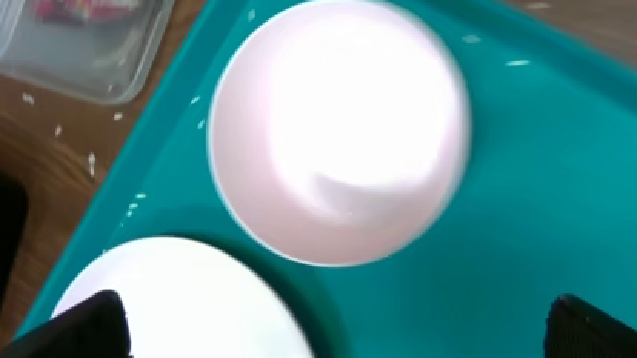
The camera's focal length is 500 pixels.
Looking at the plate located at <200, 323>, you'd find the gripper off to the right in this shot.
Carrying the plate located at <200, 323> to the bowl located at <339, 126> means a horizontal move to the right in the frame.
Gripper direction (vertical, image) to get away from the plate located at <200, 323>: up.
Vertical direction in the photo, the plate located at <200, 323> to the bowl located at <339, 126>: up.
